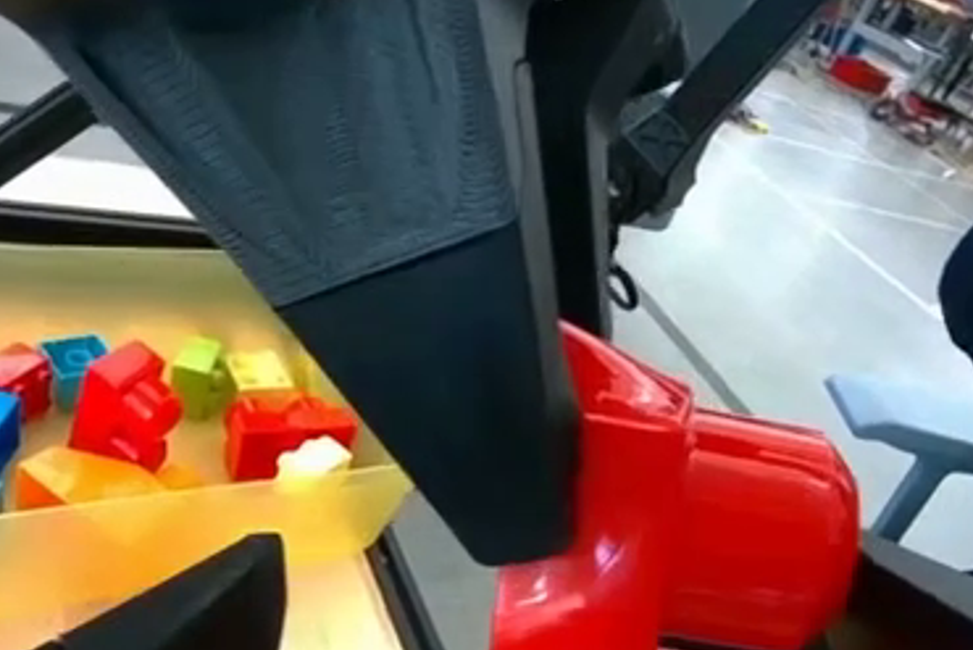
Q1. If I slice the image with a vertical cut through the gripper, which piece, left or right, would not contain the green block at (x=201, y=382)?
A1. right

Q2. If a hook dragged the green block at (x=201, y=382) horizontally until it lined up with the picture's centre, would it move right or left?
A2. right

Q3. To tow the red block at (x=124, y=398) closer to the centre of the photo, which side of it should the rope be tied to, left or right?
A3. right

